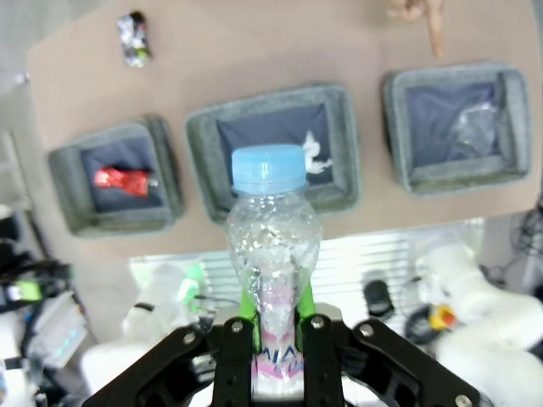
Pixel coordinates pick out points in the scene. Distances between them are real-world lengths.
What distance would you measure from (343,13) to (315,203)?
0.369 metres

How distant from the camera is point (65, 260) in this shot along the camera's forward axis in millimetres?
1921

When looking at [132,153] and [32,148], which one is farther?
[32,148]

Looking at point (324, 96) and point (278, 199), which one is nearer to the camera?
point (278, 199)

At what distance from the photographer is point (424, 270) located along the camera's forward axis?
2.509ft

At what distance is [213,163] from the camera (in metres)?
0.597

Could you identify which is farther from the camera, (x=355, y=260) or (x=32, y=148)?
(x=32, y=148)

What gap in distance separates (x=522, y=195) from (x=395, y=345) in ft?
2.377

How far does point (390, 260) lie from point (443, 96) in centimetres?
48.1

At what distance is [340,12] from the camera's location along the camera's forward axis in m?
0.469

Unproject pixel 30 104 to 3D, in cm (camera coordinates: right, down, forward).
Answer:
(-150.0, -68.9, 145.3)

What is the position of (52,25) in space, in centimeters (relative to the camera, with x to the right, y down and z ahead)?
(-125.7, -109.8, 123.5)

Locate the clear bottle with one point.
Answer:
[274,254]

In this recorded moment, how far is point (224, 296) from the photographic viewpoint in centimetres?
91.4

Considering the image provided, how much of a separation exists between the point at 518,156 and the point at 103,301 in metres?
2.445

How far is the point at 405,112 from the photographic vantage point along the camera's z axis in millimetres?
521

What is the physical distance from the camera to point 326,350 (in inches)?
3.64

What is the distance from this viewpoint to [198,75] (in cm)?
54.3
